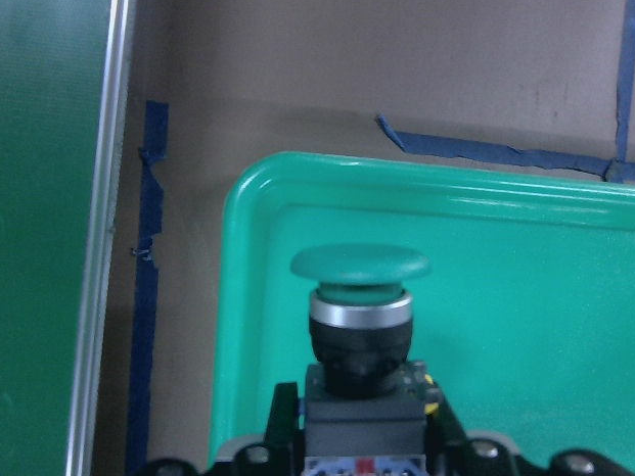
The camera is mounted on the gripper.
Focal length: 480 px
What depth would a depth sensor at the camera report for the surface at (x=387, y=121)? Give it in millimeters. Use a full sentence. In camera coordinates, the surface at (x=387, y=121) has a depth of 234 millimetres.
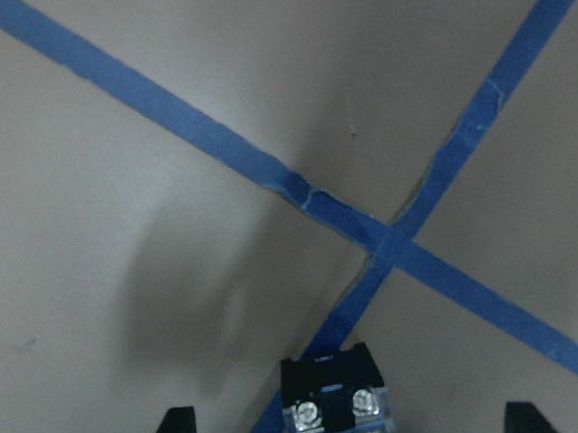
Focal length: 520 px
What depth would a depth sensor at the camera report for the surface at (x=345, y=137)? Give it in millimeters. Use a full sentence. In camera coordinates, the surface at (x=345, y=137) has a depth of 161 millimetres.
